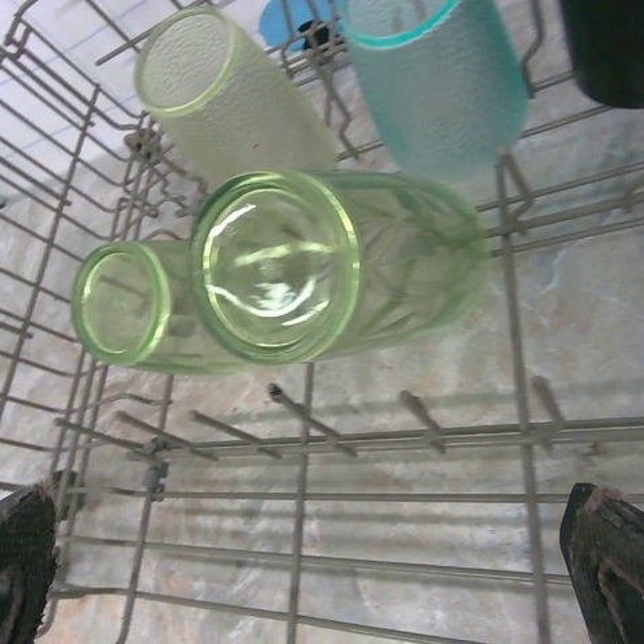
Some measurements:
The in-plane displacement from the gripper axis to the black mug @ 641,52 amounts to 5 inches to the right and 3 inches up.
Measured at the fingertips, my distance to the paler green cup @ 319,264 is 3 inches.
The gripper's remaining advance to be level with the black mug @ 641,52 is 6 inches.
